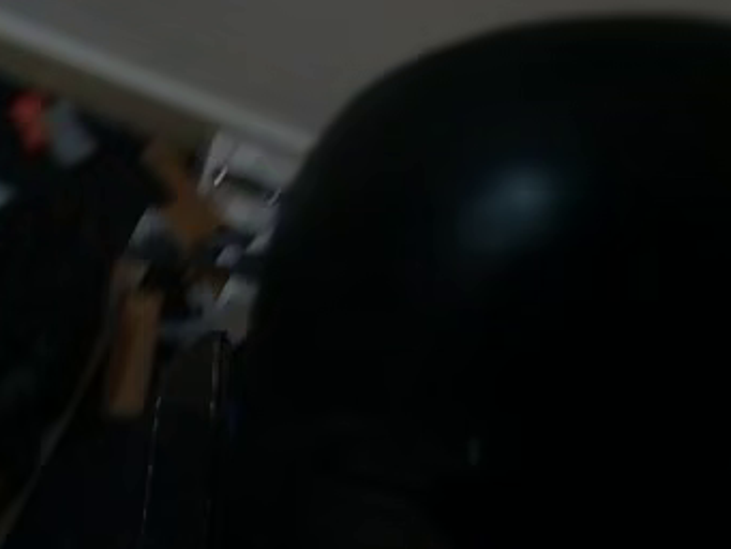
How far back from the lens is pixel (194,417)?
Depth: 3.7 inches.
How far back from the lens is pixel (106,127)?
Depth: 32.9 inches.
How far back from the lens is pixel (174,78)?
Depth: 30.7 inches.
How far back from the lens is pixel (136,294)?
Depth: 30.2 inches.
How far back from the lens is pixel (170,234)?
Depth: 31.4 inches.
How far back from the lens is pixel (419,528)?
Depth: 3.4 inches.
